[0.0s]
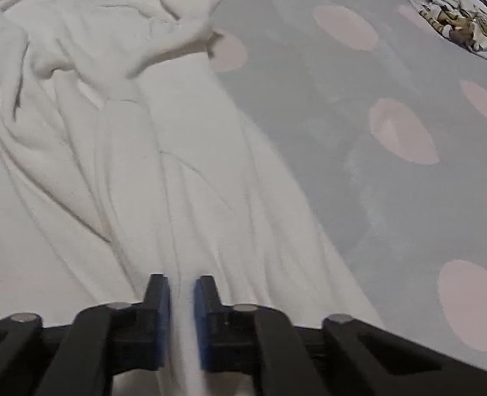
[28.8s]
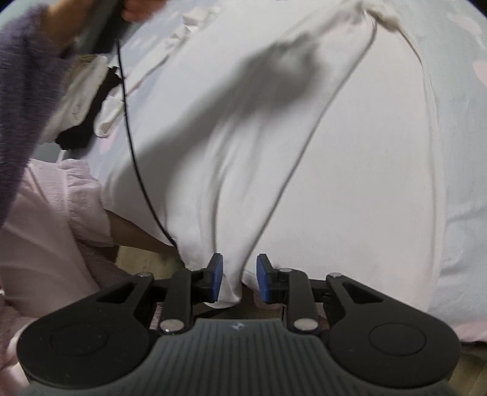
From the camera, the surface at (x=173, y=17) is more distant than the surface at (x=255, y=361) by 57.4 cm.
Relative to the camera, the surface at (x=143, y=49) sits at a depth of 60.3 cm.
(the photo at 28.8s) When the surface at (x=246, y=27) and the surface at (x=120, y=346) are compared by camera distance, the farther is the surface at (x=246, y=27).
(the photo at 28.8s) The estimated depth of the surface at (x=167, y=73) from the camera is 40.2 cm.
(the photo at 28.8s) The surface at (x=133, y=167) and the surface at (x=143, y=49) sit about 56.6 cm from each other.
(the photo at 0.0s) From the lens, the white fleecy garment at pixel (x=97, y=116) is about 22.9 cm away.
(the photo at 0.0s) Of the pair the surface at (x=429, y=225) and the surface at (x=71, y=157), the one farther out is the surface at (x=429, y=225).
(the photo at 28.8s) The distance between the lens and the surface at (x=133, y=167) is 33.5 cm.
